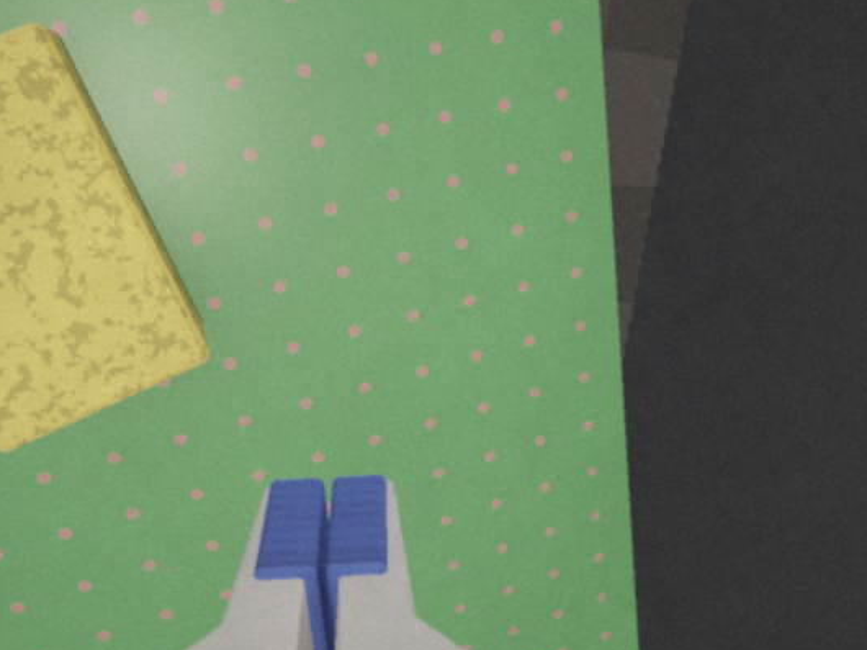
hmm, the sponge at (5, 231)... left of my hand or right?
left
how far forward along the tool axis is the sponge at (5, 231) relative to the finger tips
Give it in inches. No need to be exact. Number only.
4
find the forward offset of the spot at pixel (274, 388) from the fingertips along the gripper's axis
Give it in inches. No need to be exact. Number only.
6
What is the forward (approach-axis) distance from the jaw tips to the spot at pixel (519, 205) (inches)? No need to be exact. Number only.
7
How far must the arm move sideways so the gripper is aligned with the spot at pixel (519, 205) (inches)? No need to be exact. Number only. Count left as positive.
-2
